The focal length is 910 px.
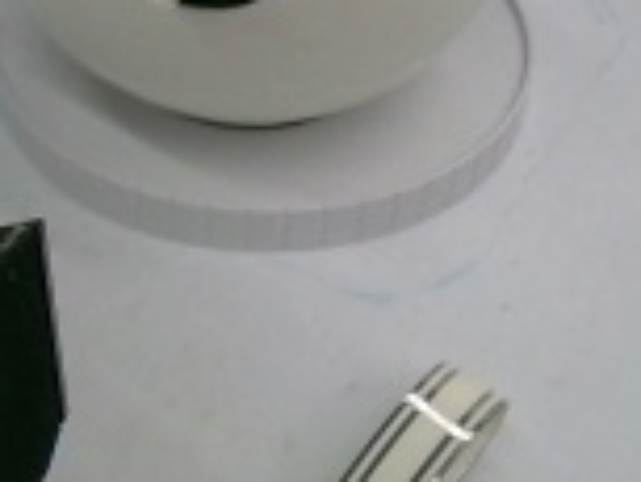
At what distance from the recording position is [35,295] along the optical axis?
0.102m

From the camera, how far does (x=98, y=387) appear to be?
0.212 m

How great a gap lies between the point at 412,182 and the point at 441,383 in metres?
0.071

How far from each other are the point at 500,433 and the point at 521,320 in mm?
35

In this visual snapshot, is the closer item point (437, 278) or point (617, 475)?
point (617, 475)

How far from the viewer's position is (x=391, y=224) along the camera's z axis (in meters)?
0.252

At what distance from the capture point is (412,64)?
0.236 meters

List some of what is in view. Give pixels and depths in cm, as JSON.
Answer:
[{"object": "striped strap", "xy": [404, 463], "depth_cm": 18.2}]

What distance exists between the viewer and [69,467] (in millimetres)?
198

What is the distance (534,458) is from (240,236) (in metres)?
0.094

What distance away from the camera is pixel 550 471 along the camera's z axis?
8.11 inches

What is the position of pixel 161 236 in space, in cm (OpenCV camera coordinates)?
(-4.3, -0.1, 24.6)

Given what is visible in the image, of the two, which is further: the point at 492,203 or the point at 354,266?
the point at 492,203

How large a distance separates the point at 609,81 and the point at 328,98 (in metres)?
0.120

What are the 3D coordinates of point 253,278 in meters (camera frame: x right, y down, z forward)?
(-0.018, 0.010, 0.239)

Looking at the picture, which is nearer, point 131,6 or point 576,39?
point 131,6

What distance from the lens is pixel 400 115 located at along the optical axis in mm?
268

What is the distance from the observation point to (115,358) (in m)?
0.218
